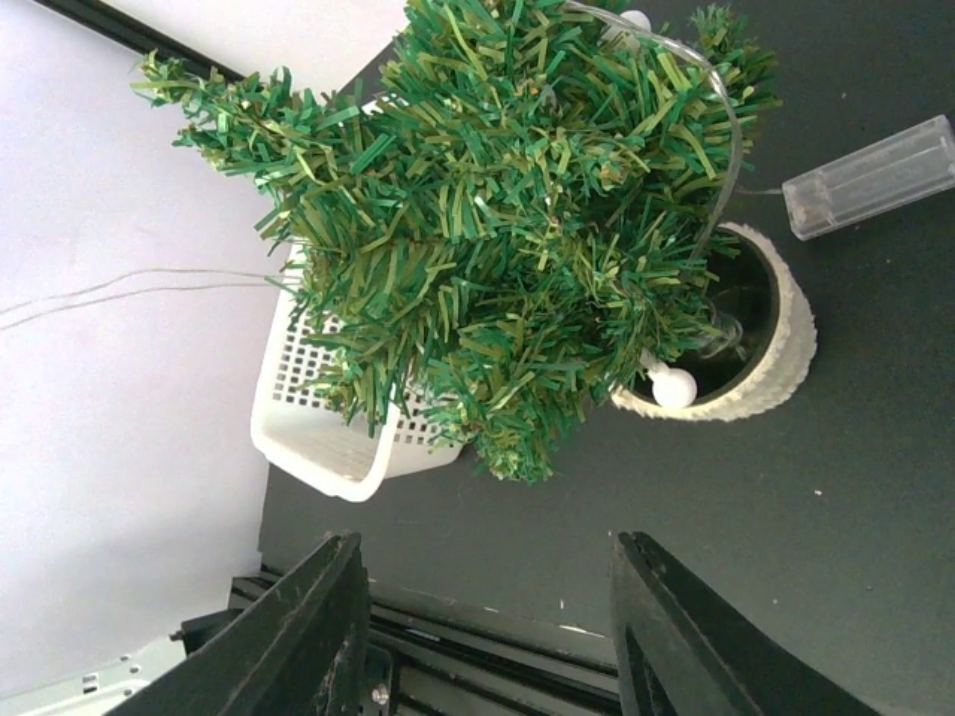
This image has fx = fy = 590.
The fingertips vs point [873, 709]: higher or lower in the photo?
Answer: In the photo, the fingertips appear higher than point [873, 709].
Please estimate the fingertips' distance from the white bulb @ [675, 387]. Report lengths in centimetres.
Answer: The fingertips are 13.7cm from the white bulb @ [675, 387].
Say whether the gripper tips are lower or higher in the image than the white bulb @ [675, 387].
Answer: The gripper tips are lower in the image.
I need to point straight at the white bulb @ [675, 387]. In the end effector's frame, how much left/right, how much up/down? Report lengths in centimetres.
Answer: The in-plane displacement from the gripper axis to the white bulb @ [675, 387] amounts to 6.9cm to the right and 2.9cm down.
